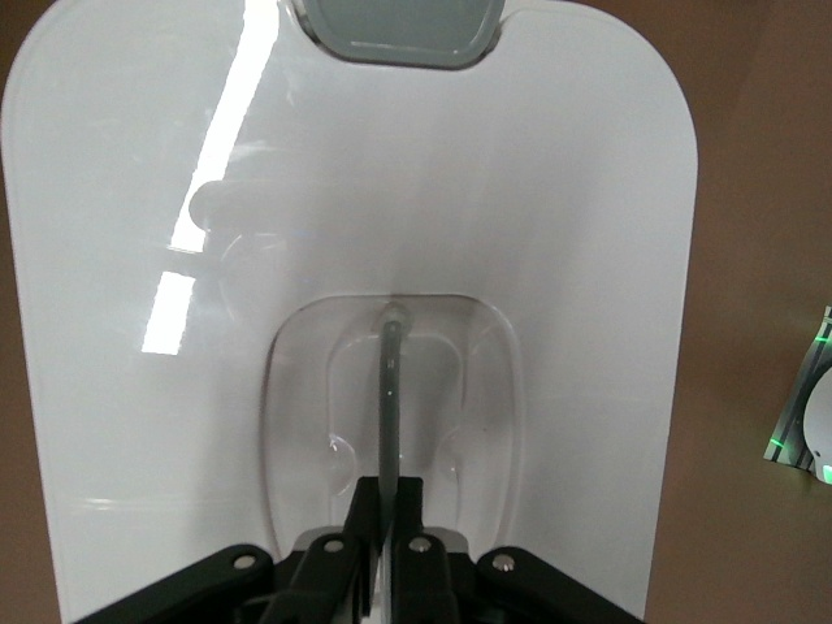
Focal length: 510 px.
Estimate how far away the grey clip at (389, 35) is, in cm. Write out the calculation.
Real size ≈ 6.6 cm
Edges: (307, 35), (497, 35)
Size in pixels = 497 - 307 = 190 px
Depth = focal length × real size / size in pixels = 510 × 6.6 / 190 = 17.7 cm
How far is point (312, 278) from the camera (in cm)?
19.6
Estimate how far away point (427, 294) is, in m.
0.204
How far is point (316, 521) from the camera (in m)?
0.200
